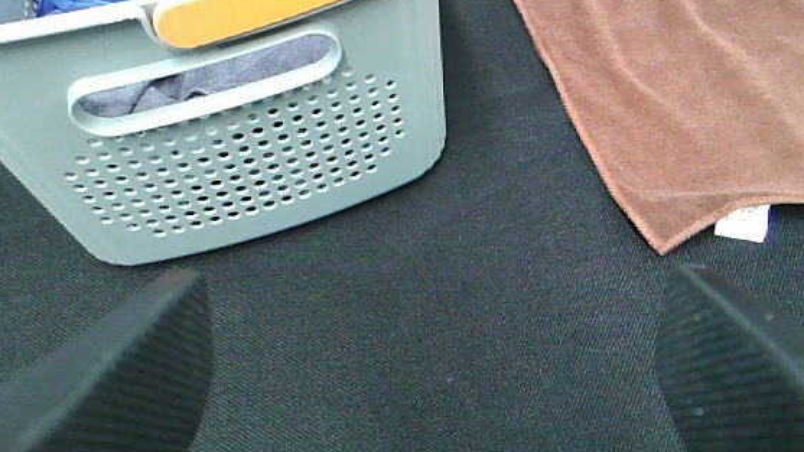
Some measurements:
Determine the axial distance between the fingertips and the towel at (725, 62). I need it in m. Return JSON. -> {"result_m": 0.378}
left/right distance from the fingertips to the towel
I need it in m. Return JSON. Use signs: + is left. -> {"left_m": -0.208}
